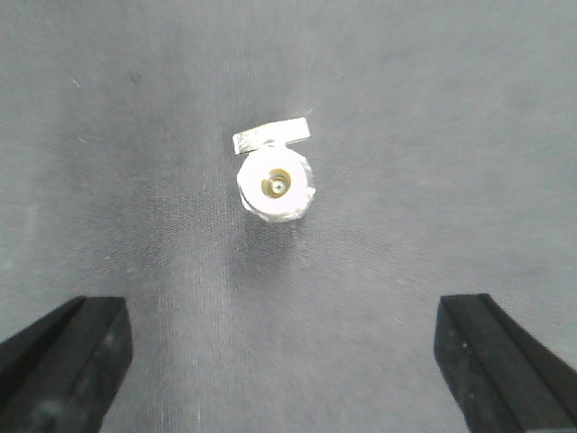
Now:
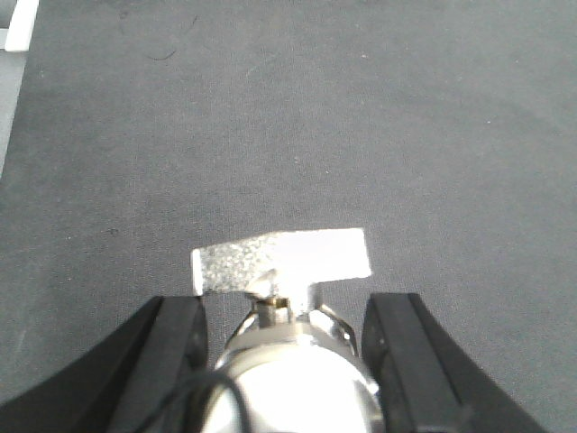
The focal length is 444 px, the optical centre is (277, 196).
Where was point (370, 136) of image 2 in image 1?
out of view
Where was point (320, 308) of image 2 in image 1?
moved
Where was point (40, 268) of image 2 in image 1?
[37, 122]
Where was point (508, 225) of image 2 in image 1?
out of view
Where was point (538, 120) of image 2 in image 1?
out of view
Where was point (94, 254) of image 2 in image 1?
[106, 103]
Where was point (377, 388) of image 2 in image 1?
moved
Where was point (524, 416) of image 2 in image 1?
on the gripper
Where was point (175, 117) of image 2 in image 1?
out of view
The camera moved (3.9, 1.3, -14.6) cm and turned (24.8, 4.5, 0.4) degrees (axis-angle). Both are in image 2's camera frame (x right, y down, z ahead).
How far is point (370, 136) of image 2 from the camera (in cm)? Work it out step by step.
In image 1: out of view, so can't triangulate
Depth ≈ 52.1 cm
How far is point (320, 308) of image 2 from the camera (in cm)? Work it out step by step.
In image 1: it moved, so can't triangulate
Depth ≈ 11.1 cm
